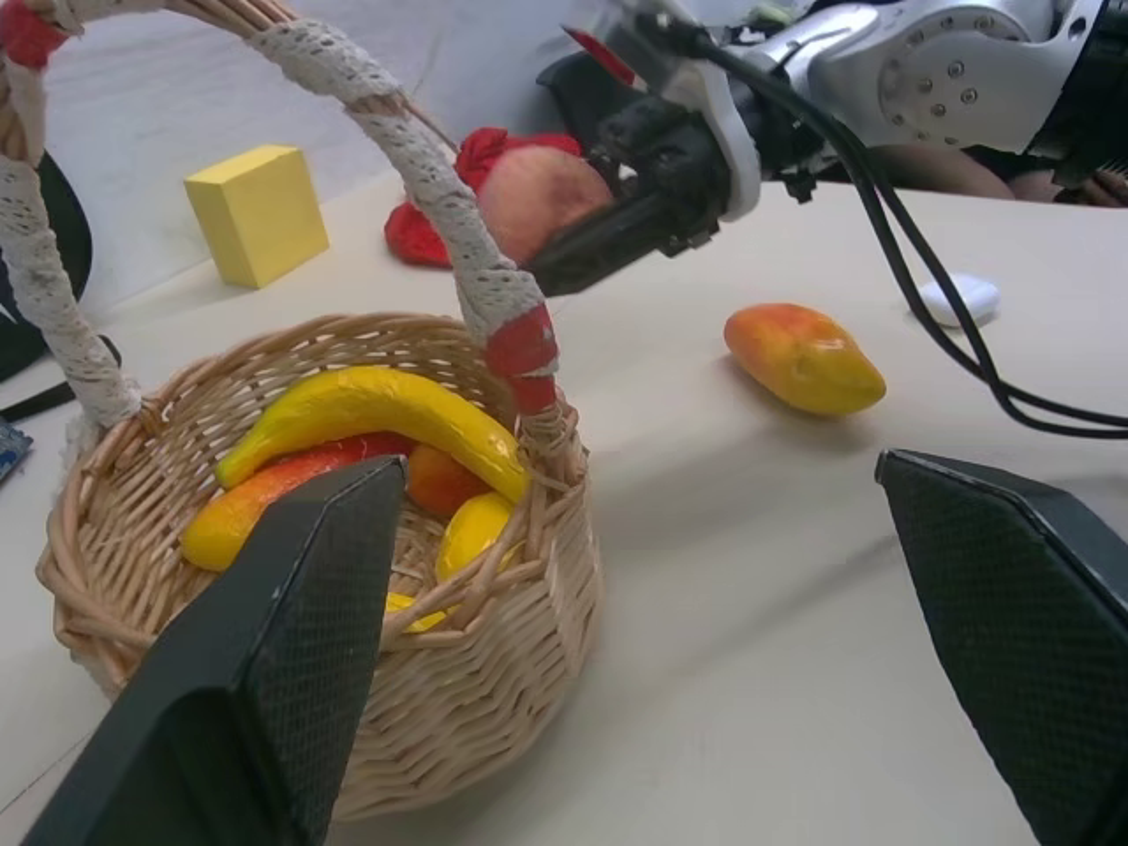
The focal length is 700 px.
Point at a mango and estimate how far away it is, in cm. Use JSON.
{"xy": [785, 344], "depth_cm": 40.7}
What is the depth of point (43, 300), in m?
0.253
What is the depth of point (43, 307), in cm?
25.4
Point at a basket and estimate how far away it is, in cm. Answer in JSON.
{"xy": [464, 691], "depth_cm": 21.0}
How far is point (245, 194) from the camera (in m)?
0.677
